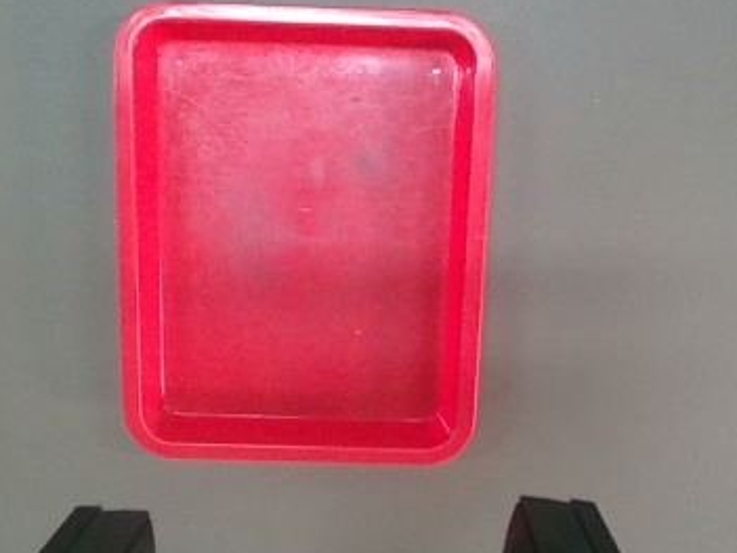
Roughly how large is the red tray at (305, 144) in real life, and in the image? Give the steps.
Physical size ~ 32.8 cm
Opposite edges: (294, 457), (307, 10)
Size in pixels = sqrt((307 - 294)**2 + (457 - 10)**2) = 447 px
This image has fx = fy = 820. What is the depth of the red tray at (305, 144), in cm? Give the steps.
Depth = focal length * physical size / size in pixels = 820 * 32.8 / 447 = 60.2 cm
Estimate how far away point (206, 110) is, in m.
0.594
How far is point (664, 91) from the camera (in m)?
0.597
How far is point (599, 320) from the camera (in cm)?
63.0
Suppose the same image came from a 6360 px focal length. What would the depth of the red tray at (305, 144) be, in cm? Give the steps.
Depth = focal length * physical size / size in pixels = 6360 * 32.8 / 447 = 466.7 cm
